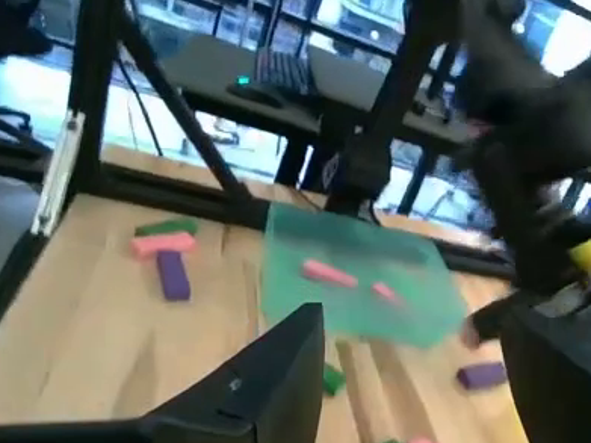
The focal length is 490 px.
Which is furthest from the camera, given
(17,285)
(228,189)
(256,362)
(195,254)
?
(228,189)

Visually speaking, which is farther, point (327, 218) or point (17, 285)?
point (327, 218)

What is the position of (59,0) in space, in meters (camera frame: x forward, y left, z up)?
(3.084, 1.312, 1.249)

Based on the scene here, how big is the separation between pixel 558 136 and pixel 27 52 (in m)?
2.478

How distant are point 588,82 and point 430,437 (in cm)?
36.0

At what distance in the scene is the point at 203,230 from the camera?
2.294ft

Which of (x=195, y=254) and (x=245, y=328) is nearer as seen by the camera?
(x=245, y=328)

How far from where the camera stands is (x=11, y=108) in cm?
264.9

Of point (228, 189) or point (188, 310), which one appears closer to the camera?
point (188, 310)

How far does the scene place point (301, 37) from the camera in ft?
10.965

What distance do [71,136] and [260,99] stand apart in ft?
1.794

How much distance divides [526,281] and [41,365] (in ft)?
1.292

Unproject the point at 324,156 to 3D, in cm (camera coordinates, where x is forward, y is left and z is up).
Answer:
(111.8, -6.9, 14.6)

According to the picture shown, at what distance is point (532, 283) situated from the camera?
0.335 m

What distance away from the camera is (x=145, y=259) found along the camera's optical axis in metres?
0.603

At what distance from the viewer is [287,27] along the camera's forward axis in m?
3.314

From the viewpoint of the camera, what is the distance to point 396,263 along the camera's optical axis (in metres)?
0.735

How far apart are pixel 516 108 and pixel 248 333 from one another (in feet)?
1.162

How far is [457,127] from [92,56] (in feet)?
2.755

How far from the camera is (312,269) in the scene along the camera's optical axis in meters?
0.658

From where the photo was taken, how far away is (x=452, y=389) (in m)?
0.543

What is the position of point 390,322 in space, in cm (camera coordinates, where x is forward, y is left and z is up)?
(57.6, -11.5, -12.1)

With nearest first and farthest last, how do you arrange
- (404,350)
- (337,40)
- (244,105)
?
(404,350)
(244,105)
(337,40)
